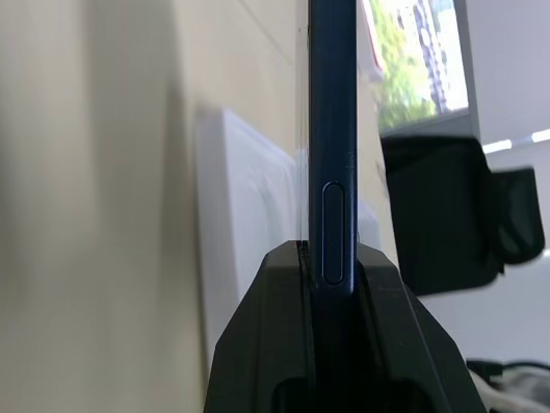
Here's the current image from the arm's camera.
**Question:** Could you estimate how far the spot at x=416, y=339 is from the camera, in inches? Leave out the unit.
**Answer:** 2.4

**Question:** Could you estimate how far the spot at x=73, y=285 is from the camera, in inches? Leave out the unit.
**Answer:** 5.3

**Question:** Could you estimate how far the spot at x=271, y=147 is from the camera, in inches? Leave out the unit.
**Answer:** 11.3

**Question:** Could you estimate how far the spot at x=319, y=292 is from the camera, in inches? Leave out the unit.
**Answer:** 2.8

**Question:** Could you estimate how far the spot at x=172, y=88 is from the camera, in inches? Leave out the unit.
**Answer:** 7.9

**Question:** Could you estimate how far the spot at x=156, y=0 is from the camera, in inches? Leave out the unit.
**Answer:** 8.0

